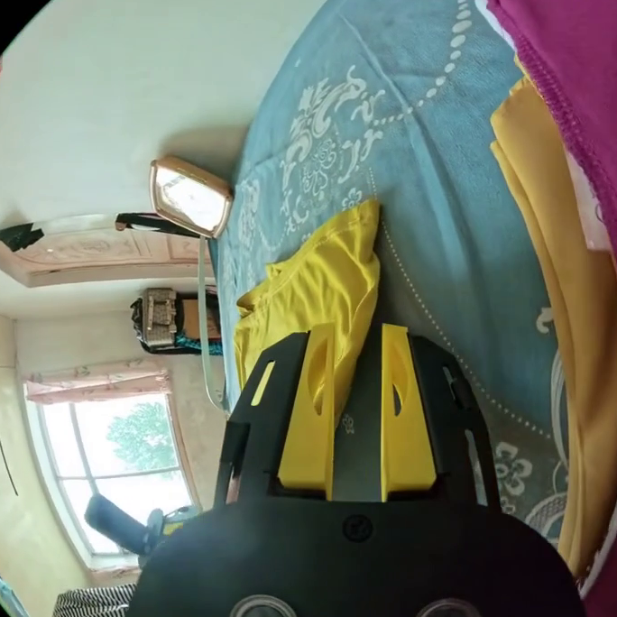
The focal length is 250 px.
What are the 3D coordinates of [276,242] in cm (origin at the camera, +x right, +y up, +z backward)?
(-6.3, 12.6, -47.9)

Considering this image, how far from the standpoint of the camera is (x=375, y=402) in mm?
213

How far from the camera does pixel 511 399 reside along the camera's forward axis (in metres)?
0.106

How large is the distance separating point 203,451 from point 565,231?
3.784m

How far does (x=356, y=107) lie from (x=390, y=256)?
8.02 inches

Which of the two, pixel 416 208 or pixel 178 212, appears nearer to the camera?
pixel 416 208

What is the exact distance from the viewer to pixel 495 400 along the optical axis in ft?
0.378

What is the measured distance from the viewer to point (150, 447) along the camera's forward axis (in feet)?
9.108

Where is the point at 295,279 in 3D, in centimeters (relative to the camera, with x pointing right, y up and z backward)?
(-1.8, 4.0, -34.2)

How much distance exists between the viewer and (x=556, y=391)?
8.3 centimetres

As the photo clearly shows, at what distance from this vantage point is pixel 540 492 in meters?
0.076

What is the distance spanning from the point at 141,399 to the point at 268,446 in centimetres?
370.4

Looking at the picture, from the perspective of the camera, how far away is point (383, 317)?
0.210 metres

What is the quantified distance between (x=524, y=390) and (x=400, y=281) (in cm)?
12.2

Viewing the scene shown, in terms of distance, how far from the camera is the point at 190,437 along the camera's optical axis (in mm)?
2911

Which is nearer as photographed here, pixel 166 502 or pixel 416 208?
pixel 416 208

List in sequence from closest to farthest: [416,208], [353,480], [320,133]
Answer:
[416,208], [353,480], [320,133]

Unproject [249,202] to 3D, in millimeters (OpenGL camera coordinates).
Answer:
(-175, 300, -690)

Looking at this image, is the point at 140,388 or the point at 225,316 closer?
the point at 225,316

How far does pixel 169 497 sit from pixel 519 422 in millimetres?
4283

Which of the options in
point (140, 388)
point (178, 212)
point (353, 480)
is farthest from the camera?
point (140, 388)

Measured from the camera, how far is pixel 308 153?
14.23 inches

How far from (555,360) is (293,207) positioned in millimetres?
401
